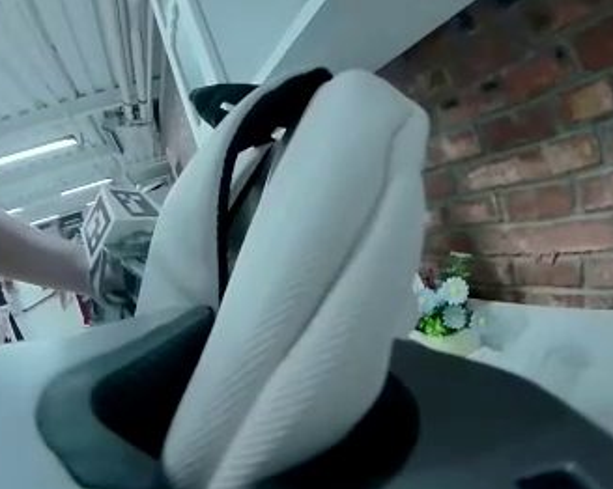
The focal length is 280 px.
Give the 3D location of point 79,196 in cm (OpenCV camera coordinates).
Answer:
(-304.1, -51.0, 301.6)

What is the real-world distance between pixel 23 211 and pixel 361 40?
14.724ft

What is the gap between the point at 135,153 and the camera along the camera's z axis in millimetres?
2996

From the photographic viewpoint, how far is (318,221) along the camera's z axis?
7.9cm

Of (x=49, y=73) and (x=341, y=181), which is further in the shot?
(x=49, y=73)

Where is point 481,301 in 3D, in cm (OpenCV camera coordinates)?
(31.6, 11.2, 50.9)

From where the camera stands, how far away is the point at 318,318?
0.251 ft

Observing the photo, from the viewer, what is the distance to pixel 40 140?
2.312m

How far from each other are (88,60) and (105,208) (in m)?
2.982

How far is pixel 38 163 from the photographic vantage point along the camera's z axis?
8.036ft

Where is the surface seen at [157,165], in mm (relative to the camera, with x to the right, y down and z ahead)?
(-1748, -898, 2938)

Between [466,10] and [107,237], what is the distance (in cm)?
55.4

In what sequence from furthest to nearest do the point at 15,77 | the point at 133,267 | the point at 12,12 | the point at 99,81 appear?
the point at 99,81 → the point at 15,77 → the point at 12,12 → the point at 133,267

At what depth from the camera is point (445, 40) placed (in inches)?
14.49

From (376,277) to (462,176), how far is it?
485 mm

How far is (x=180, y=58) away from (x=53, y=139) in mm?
3414

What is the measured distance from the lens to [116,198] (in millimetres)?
244

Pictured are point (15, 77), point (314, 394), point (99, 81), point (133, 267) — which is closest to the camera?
point (314, 394)

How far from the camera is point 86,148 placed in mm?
2735

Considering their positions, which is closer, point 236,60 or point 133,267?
point 133,267

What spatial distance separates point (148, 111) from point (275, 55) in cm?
321.4

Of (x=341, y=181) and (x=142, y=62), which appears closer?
(x=341, y=181)

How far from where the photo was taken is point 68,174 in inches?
106.91
